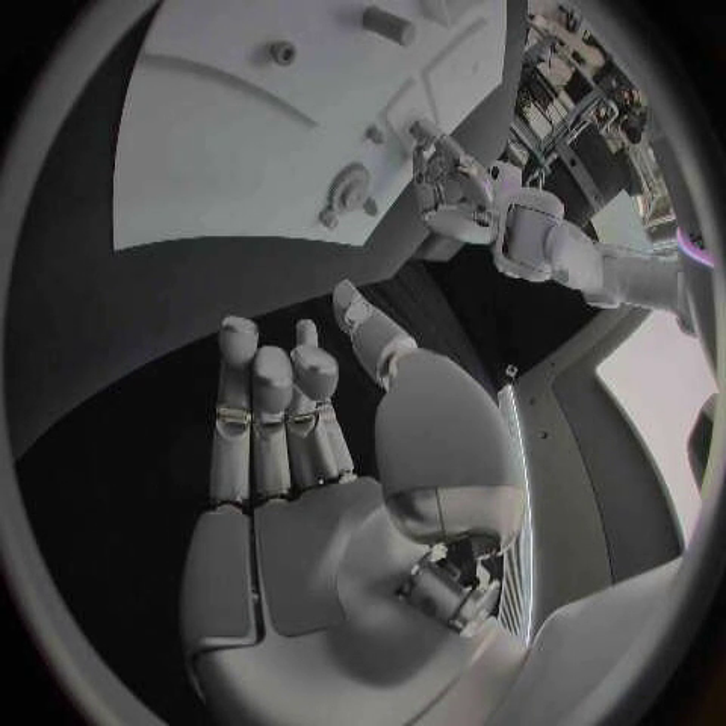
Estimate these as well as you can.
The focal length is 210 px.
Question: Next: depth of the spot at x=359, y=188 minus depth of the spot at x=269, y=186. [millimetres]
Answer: Approximately 66 millimeters

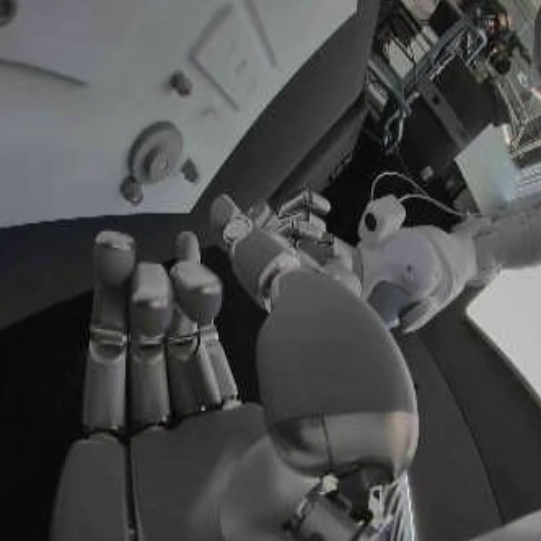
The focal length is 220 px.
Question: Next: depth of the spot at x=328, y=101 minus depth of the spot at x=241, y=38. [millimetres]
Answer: Approximately 321 millimeters

